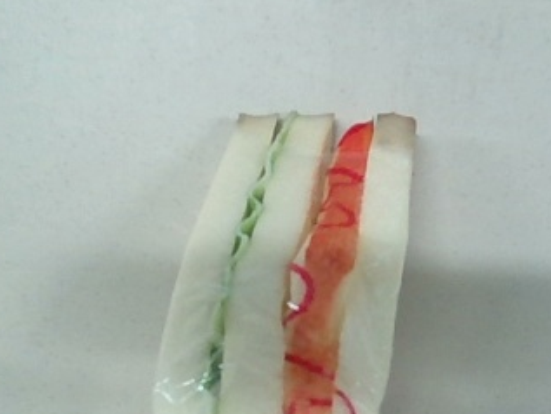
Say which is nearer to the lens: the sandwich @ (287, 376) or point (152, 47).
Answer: The sandwich @ (287, 376) is nearer the lens.
